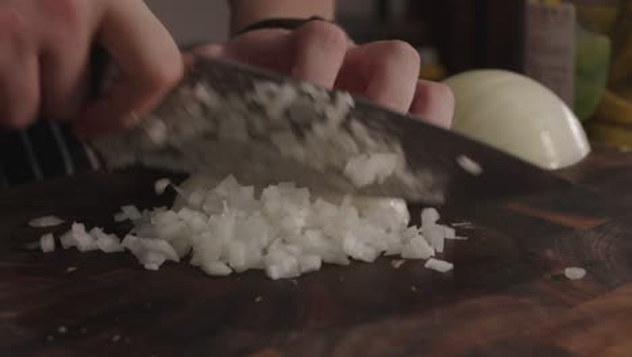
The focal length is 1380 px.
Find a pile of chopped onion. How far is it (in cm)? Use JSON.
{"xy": [265, 229], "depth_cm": 55.5}
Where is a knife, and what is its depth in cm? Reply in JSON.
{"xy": [311, 142], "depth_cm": 56.5}
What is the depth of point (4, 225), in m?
0.60
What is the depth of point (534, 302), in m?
0.52
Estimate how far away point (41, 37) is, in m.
0.53
